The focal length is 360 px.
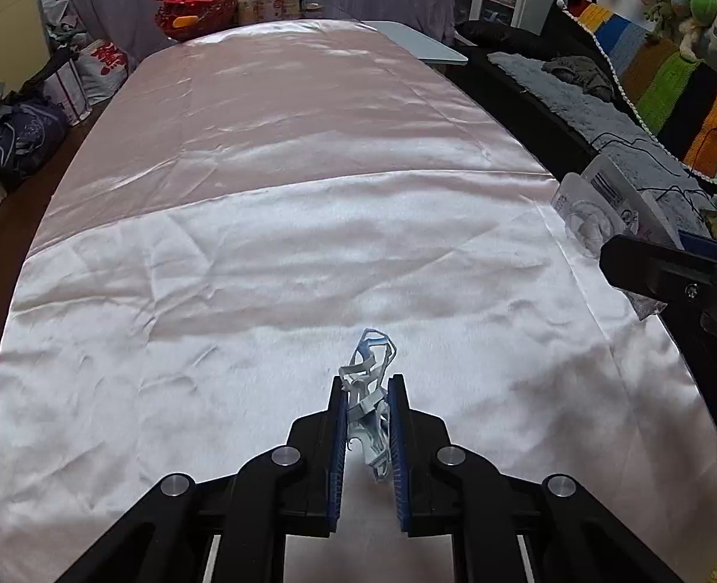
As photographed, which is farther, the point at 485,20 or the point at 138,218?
the point at 485,20

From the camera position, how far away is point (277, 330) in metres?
0.207

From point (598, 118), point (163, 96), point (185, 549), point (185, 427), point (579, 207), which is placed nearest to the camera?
point (185, 549)

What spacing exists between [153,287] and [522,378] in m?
0.245

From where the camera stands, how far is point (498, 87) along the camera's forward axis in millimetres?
1121

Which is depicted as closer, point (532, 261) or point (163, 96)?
point (532, 261)

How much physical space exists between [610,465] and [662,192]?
2.968 ft

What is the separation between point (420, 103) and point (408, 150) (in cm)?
12.5

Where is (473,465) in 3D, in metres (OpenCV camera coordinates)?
(0.026, 0.039, 0.071)

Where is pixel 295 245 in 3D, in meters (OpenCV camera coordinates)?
(-0.043, -0.032, 0.246)

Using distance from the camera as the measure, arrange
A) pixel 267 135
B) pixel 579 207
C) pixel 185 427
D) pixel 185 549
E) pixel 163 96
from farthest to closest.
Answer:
pixel 163 96 > pixel 267 135 > pixel 185 427 > pixel 579 207 > pixel 185 549

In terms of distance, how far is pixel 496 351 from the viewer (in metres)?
0.203

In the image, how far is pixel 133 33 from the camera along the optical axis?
1.409m

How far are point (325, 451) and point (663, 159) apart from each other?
1289 millimetres

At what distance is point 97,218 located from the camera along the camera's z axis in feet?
0.850

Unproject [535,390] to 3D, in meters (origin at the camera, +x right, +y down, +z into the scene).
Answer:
(0.104, 0.058, 0.188)

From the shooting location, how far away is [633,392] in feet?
0.606

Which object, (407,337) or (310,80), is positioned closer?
(407,337)

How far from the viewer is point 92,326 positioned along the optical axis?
198mm

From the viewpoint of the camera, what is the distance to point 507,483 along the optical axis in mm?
65

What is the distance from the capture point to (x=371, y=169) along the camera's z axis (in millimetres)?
300

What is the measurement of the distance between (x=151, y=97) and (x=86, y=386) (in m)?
0.452

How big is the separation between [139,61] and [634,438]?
100.34 inches
